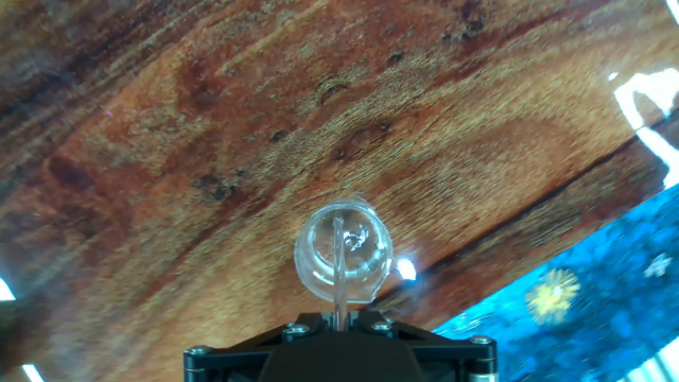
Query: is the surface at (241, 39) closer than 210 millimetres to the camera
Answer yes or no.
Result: No
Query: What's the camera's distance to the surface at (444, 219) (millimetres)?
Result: 523 millimetres, roughly.
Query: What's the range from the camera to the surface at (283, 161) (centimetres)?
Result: Roughly 52.3 centimetres from the viewpoint.
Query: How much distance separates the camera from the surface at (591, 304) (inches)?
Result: Looks like 20.8 inches.
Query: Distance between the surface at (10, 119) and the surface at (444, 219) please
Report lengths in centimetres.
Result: Looks like 48.9 centimetres.
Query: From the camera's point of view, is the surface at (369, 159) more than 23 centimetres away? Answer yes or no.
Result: Yes
